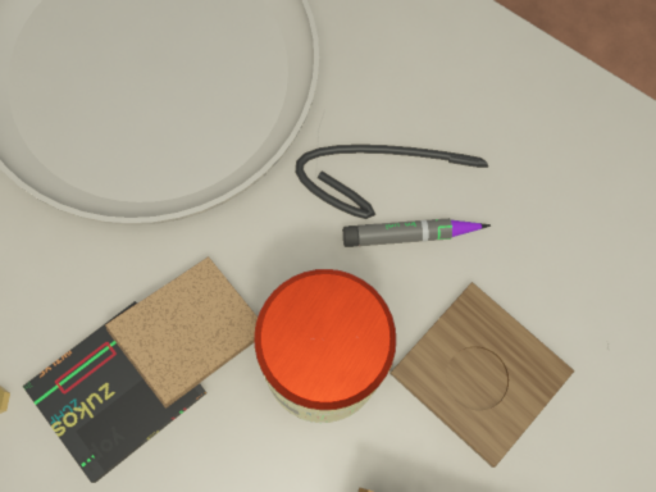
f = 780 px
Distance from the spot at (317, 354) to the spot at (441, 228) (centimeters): 16.0
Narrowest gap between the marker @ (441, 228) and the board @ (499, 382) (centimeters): 3.2
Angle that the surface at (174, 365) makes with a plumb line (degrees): 78
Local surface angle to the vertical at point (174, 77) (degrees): 90
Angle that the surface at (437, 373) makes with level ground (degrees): 0
